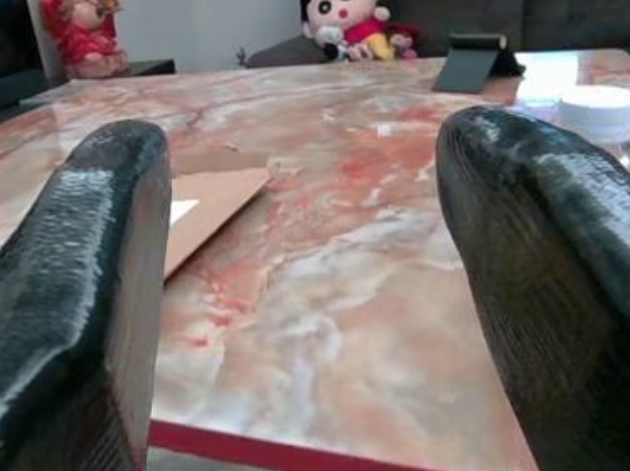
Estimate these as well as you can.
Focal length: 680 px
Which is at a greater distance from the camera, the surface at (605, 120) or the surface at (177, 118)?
The surface at (177, 118)
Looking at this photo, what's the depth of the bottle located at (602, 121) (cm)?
27.3 centimetres
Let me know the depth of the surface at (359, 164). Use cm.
65.5 centimetres
